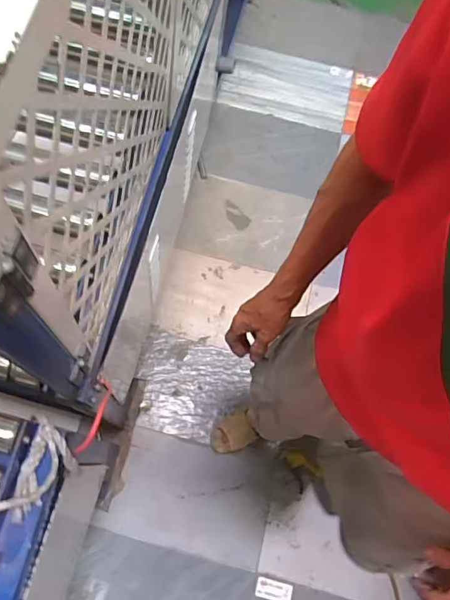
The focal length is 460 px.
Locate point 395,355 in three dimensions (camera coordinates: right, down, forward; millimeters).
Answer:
(102, 37, 296)

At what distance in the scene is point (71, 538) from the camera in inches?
46.87

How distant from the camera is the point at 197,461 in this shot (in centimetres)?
131.1

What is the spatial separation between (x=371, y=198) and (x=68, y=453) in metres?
0.50

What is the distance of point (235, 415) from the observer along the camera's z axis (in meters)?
1.33

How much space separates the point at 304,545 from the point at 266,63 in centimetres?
167.8

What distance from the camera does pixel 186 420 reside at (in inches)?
53.13

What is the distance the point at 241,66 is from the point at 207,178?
1.589 ft

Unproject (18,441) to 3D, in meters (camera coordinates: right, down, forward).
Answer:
(-0.281, 0.194, 0.584)

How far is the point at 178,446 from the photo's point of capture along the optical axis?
1319mm

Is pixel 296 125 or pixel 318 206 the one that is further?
pixel 296 125

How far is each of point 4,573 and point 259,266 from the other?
117.5 cm

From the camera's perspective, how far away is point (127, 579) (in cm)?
119.4

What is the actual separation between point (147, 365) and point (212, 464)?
35.1 centimetres

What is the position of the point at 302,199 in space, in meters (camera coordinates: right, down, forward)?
(0.247, -0.327, 1.639)

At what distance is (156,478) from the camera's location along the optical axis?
1.28 m

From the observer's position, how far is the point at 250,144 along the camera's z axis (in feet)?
5.56

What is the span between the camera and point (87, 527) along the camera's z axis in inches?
47.63

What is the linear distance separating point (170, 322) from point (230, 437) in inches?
15.52
